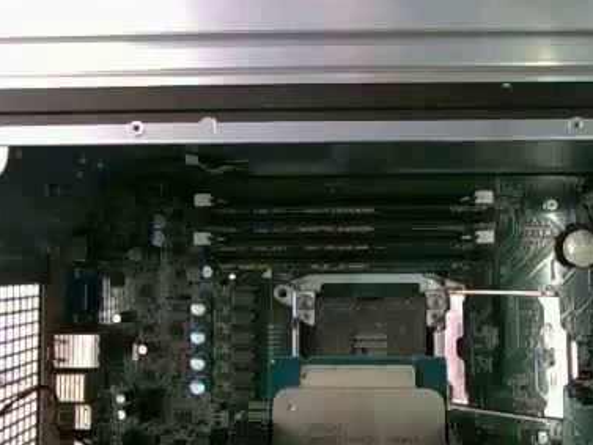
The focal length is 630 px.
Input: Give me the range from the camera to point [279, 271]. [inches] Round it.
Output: Somewhere near 13 inches.
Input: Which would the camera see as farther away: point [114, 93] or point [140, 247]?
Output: Point [140, 247] is the more distant one.
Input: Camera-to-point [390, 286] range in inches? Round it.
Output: Depth: 13 inches.
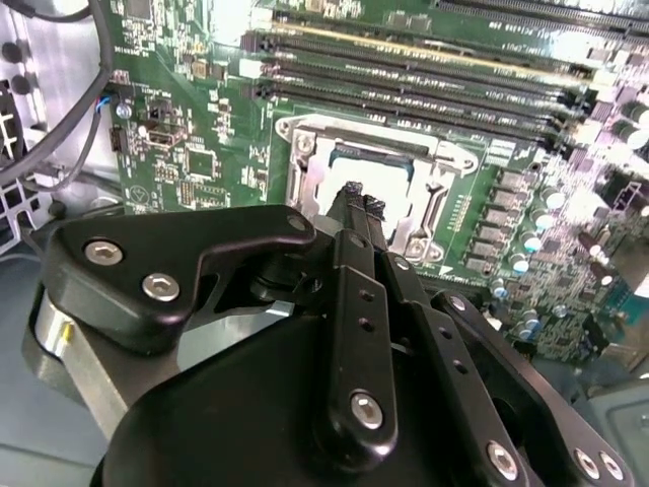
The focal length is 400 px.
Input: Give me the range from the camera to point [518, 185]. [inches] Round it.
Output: Somewhere near 8 inches.
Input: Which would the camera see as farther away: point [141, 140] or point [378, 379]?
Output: Point [141, 140] is the more distant one.
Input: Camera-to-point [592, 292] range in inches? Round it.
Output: Depth: 9 inches.
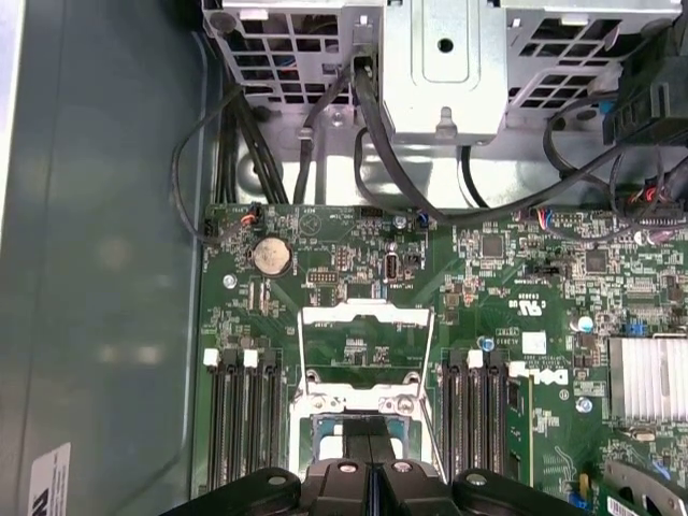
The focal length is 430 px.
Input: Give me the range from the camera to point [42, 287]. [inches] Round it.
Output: Somewhere near 5 inches.
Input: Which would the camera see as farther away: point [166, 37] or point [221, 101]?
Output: Point [221, 101] is the more distant one.
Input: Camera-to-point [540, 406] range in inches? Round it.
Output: Depth: 9 inches.
